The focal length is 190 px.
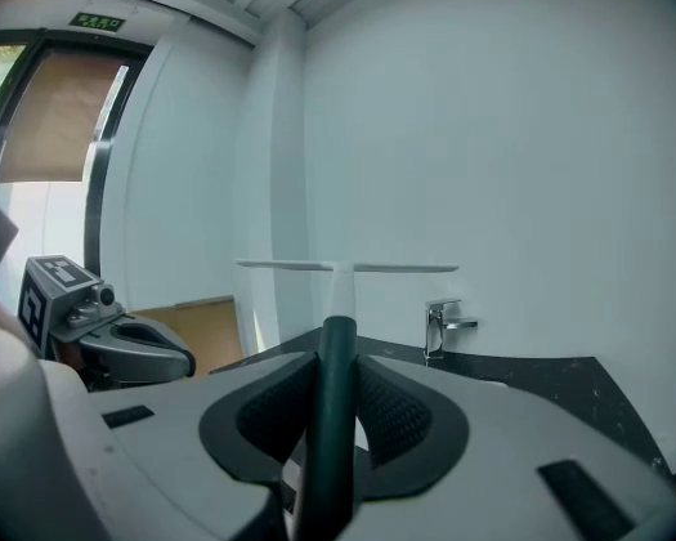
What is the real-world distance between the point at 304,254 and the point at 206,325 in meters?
0.586

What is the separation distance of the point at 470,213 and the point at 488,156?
162 millimetres

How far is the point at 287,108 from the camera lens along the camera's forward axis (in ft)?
2.304

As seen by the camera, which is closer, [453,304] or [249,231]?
[453,304]

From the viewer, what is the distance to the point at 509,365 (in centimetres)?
36.9

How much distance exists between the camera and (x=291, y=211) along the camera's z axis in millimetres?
758

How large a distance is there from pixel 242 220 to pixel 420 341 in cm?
87.3

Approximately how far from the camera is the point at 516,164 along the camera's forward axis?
335mm

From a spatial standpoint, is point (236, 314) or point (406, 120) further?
point (236, 314)

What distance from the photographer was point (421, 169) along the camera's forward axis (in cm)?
50.0

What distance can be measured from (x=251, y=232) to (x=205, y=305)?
41.8 centimetres

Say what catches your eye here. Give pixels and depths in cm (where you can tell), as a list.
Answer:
- handle (334, 370): 10.1 cm
- level blade (347, 267)

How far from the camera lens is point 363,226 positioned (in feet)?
2.126

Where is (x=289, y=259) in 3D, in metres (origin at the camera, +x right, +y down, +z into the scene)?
(-0.194, -0.042, 0.756)

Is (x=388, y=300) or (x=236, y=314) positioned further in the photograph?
(x=236, y=314)

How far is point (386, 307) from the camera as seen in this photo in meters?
0.628

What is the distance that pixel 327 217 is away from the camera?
74.6 centimetres

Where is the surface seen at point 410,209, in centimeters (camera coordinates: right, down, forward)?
(21.5, -18.2, 54.0)
